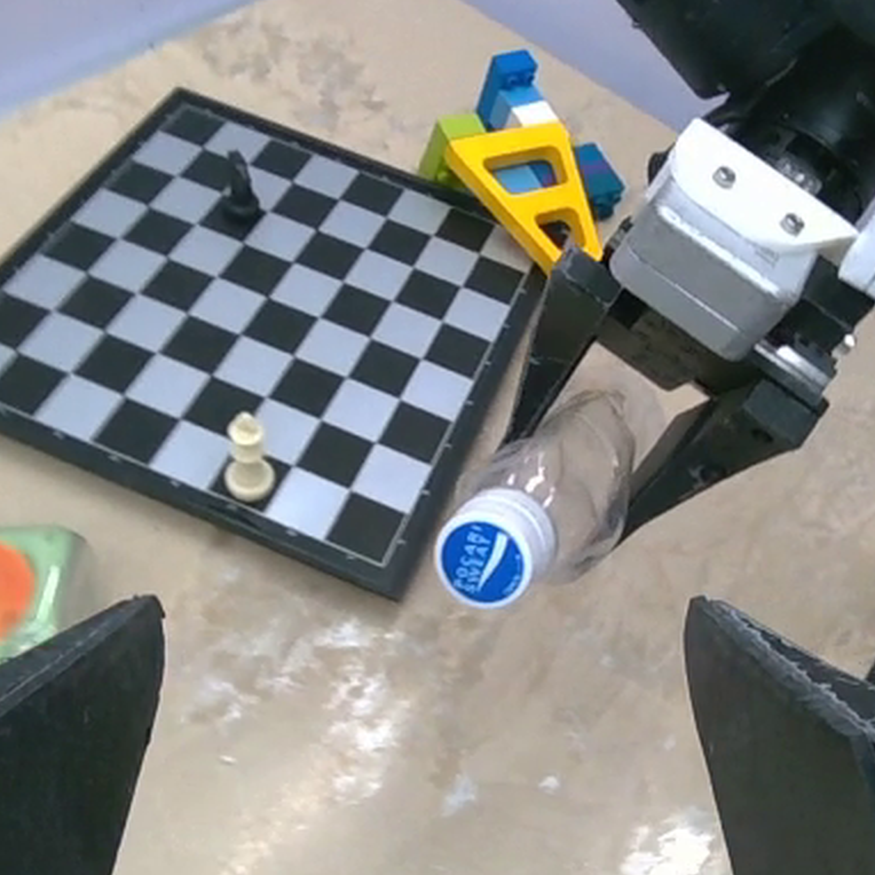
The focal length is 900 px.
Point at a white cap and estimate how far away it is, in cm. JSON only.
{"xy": [498, 541], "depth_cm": 24.9}
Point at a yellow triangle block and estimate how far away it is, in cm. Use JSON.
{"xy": [479, 154], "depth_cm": 62.2}
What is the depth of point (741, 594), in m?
0.54
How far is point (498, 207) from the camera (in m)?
0.61
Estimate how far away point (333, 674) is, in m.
0.47
